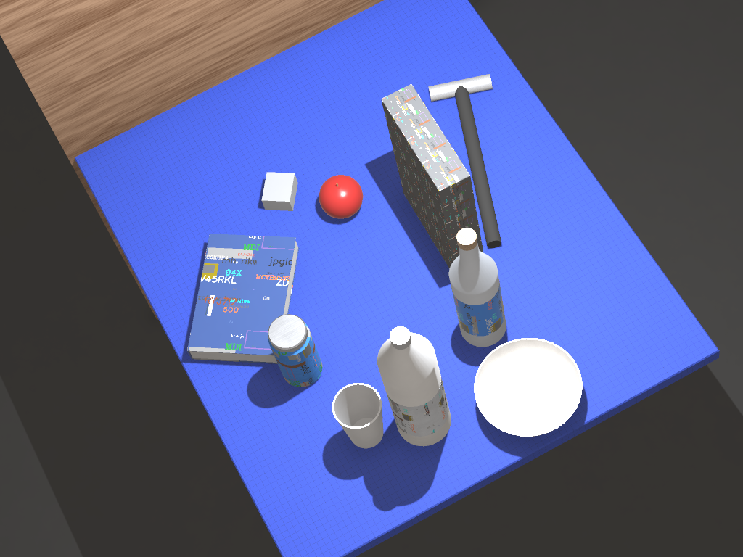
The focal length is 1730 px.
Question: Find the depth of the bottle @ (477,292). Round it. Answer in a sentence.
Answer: Looking through the camera, the bottle @ (477,292) is about 2.7 m away.

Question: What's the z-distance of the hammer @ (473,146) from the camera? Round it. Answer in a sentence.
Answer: Looking through the camera, the hammer @ (473,146) is about 3.0 m away.

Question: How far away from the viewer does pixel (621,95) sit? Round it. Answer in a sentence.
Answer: The range from the camera to pixel (621,95) is 3.8 m.

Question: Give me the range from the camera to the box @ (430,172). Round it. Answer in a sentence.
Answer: The camera is separated from the box @ (430,172) by 2.7 m.

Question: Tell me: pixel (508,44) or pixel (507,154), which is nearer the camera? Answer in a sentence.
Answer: From the camera's viewpoint, the closer of pixel (508,44) and pixel (507,154) is pixel (507,154).

